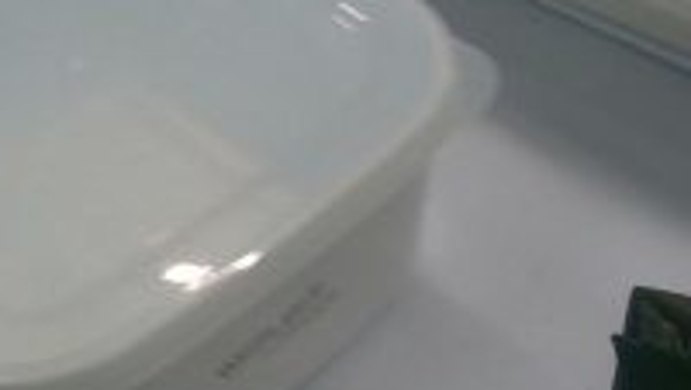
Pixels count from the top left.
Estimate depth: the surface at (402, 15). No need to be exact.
About 6 inches
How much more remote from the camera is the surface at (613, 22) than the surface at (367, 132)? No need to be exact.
About 4 inches
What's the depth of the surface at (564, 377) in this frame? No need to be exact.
About 7 inches
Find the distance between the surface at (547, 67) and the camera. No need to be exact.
About 9 inches
